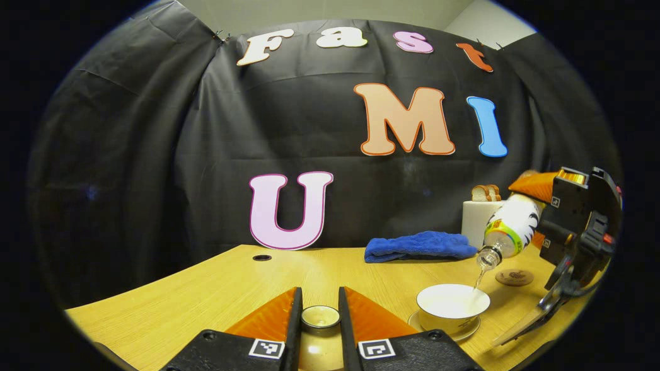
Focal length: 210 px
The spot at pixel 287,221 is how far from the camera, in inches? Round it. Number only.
30
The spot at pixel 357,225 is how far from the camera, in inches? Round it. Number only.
29
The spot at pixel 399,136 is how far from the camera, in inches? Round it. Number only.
28
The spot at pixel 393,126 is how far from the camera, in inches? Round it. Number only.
28
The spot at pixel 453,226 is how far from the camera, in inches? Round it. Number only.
27
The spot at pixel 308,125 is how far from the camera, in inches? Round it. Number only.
31
